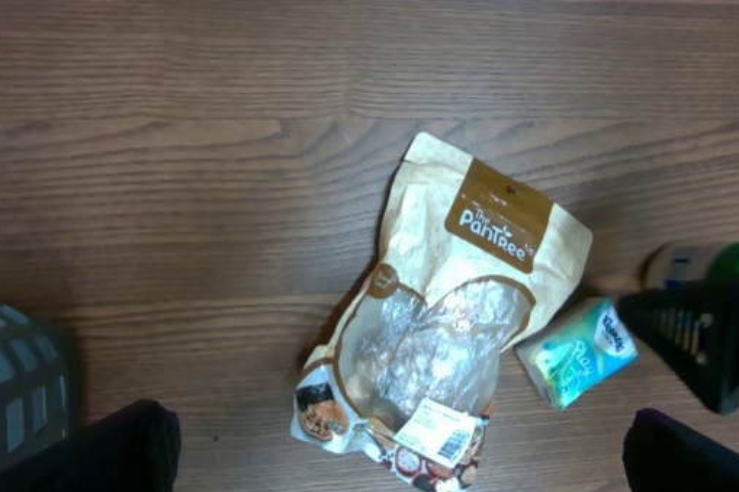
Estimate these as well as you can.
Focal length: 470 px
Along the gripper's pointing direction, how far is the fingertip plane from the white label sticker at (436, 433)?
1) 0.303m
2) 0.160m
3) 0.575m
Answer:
2) 0.160m
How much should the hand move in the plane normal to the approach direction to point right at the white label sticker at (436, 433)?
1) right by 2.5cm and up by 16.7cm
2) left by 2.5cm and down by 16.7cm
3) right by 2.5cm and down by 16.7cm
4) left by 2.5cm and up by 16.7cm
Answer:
3) right by 2.5cm and down by 16.7cm
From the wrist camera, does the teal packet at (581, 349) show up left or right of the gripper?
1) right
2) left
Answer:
1) right
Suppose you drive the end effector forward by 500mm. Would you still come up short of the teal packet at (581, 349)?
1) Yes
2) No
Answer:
2) No
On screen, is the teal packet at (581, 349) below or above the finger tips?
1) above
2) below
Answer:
1) above
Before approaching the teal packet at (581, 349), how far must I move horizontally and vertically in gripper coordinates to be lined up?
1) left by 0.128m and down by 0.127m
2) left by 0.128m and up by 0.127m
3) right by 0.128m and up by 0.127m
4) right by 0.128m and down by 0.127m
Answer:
4) right by 0.128m and down by 0.127m
